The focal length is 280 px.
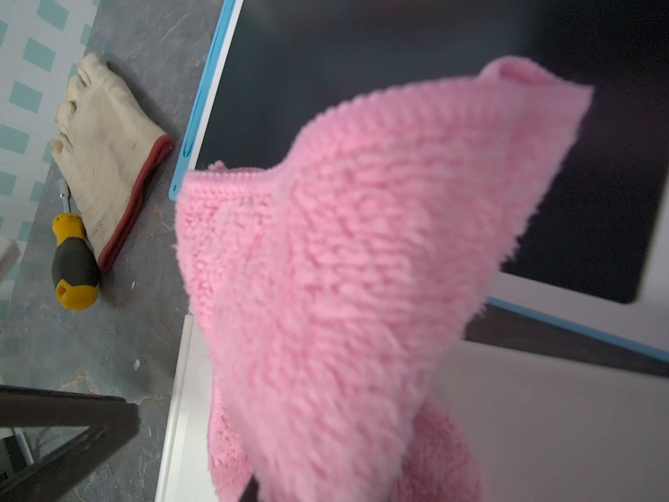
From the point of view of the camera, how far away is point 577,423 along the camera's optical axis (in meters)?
0.094

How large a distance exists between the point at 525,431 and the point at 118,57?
483 mm

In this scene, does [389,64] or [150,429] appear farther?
[150,429]

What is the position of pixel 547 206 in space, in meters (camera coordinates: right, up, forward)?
(0.074, 0.015, 0.103)

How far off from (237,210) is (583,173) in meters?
0.113

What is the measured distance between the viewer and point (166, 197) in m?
0.222

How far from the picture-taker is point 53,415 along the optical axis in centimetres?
12.2

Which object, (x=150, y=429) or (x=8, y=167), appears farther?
(x=8, y=167)

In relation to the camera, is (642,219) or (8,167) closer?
(642,219)

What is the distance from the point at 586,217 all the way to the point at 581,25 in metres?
0.066

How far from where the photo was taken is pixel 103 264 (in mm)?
244

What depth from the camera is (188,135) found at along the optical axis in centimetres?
21.3

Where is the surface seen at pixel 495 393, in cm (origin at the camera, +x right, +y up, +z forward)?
(5.6, -4.7, 10.5)

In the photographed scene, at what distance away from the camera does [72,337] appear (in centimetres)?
26.5

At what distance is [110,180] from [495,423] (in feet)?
1.101

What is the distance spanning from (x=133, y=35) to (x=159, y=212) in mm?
242

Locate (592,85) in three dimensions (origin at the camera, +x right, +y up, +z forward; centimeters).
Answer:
(8.8, 5.3, 10.2)

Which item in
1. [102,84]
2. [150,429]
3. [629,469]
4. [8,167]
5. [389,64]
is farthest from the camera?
[8,167]

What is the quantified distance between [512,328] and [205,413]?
6.60 inches

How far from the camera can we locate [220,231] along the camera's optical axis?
0.082 metres

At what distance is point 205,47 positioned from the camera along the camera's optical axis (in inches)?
8.95

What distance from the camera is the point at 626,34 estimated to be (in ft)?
0.328

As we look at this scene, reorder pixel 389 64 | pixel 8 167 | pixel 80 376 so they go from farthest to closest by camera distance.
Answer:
pixel 8 167 > pixel 80 376 > pixel 389 64
